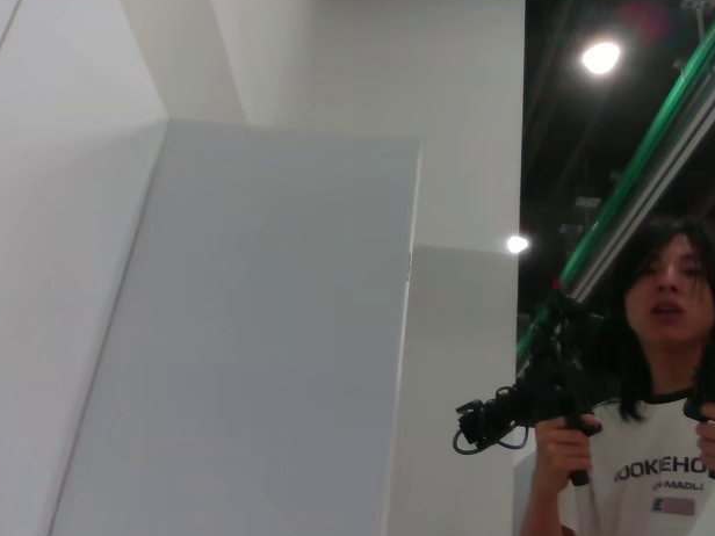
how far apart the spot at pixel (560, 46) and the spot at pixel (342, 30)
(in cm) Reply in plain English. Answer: Measured in 3D, the distance from the spot at pixel (560, 46) to the spot at pixel (342, 30) is 160.6 centimetres.
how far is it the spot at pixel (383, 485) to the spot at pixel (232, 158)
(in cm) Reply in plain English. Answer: Measured point to point, the spot at pixel (383, 485) and the spot at pixel (232, 158) are 53.1 centimetres apart.
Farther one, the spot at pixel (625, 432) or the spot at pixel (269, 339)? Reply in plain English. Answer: Of the spot at pixel (625, 432) and the spot at pixel (269, 339), the camera is farther from the spot at pixel (625, 432).
